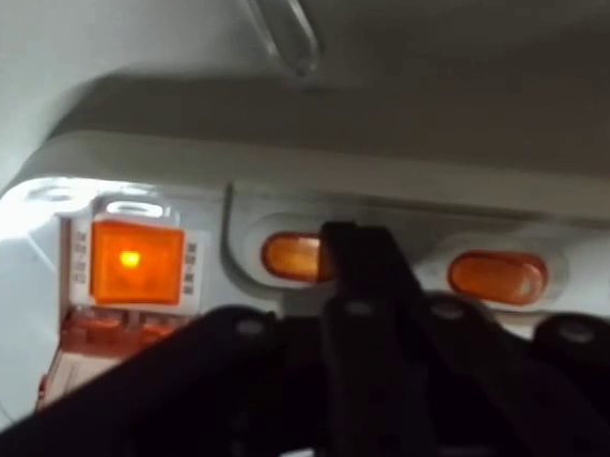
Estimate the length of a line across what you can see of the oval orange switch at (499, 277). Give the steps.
Physical size ≈ 2.2 cm
Edges: (447, 275), (547, 280)
Apparent size = √((547 − 447)² + (280 − 275)²) = 100 px
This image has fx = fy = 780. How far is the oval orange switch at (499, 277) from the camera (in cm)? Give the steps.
Distance from the camera = focal length × physical size / apparent size = 780 × 2.2 / 100 = 17.2 cm
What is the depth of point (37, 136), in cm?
20.8
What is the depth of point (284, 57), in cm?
19.7
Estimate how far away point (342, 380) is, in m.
0.101
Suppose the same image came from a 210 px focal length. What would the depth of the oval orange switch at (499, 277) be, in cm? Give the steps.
Distance from the camera = focal length × physical size / apparent size = 210 × 2.2 / 100 = 4.6 cm
